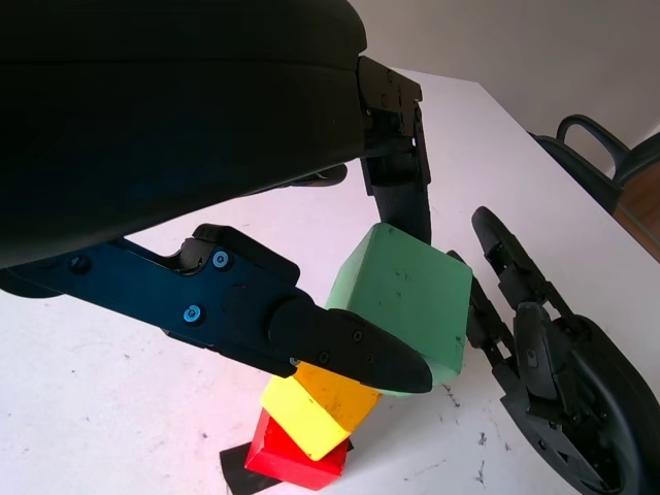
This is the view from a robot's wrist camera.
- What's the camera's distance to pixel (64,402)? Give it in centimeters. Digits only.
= 22.8
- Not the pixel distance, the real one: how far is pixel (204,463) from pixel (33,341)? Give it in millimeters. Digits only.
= 125
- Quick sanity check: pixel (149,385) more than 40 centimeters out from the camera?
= No
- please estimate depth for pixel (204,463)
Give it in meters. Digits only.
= 0.233
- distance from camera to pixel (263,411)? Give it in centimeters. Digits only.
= 24.9
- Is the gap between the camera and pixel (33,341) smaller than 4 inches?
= No
